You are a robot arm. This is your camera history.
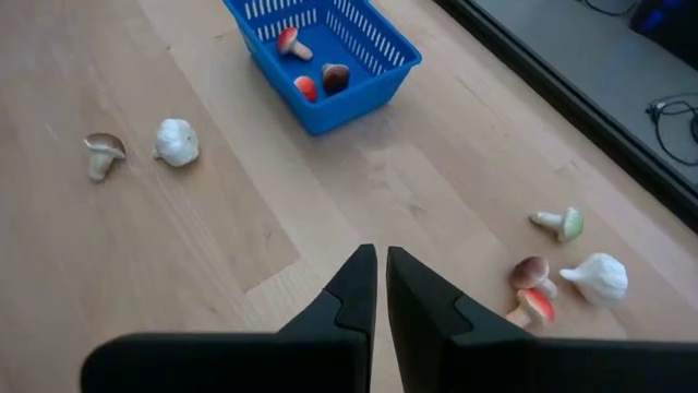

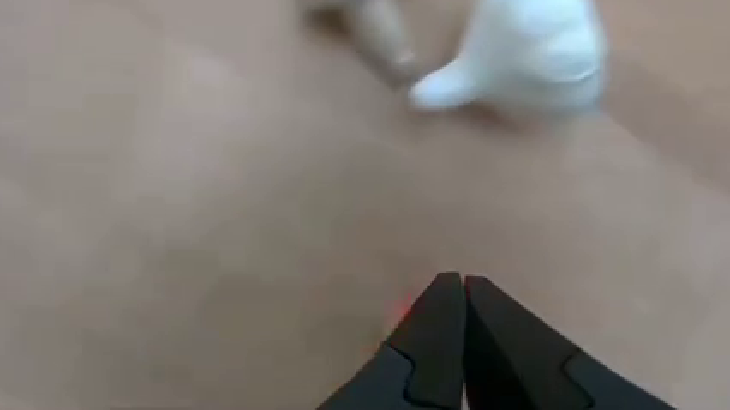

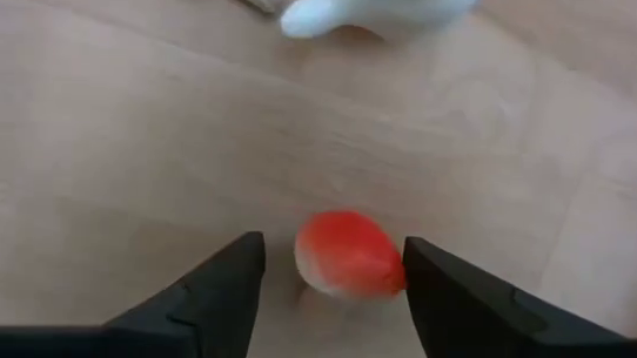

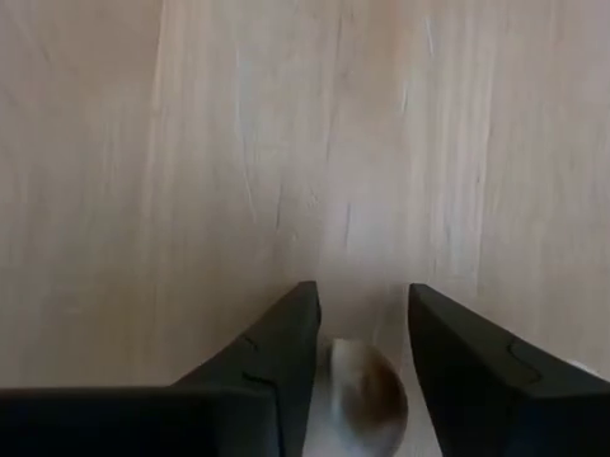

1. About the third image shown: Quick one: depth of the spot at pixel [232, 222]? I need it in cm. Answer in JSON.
{"value_cm": 10.0}
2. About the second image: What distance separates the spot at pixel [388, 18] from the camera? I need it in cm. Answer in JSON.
{"value_cm": 13.6}
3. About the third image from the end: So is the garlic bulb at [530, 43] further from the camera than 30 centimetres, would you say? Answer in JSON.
{"value": false}
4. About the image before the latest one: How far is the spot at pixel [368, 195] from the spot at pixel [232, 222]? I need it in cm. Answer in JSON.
{"value_cm": 3.7}
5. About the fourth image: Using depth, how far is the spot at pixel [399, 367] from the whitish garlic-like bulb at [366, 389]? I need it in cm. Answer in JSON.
{"value_cm": 1.9}
